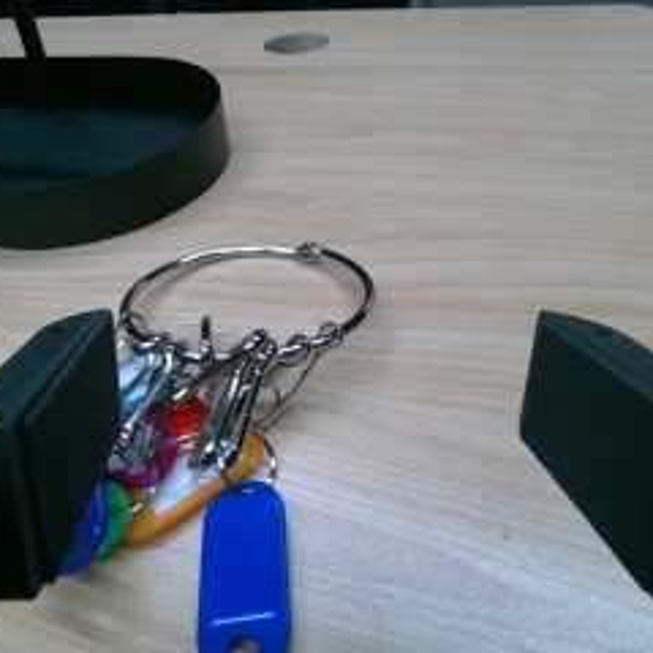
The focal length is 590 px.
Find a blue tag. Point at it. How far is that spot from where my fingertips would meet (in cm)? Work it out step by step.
Where the fingertips would meet: pixel (320, 360), depth ≈ 11.2 cm
Blue tag: pixel (243, 583), depth ≈ 13.6 cm
Forward = object depth - fingertip depth = 13.6 - 11.2 = 2.4 cm
Right of the fingertips ≈ -1.6 cm
Down from the fingertips ≈ 5.3 cm
Distance = sqrt(forward^2 + right^2 + down^2) = sqrt(2.4^2 + (-1.6)^2 + 5.3^2) = 6.0 cm
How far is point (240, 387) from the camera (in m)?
0.165
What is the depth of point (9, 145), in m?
0.354
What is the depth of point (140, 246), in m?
0.258
